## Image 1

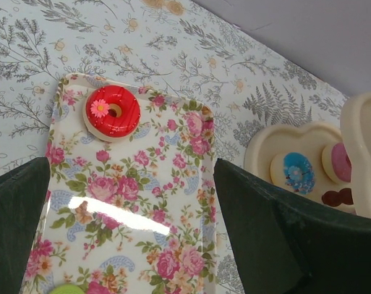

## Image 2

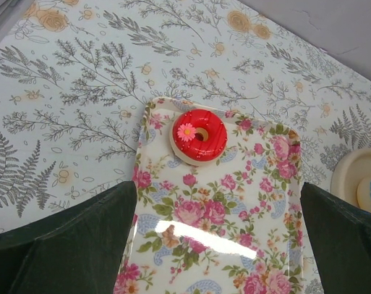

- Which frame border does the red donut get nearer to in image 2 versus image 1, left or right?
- right
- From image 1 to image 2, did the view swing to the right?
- no
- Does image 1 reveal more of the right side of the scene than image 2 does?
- yes
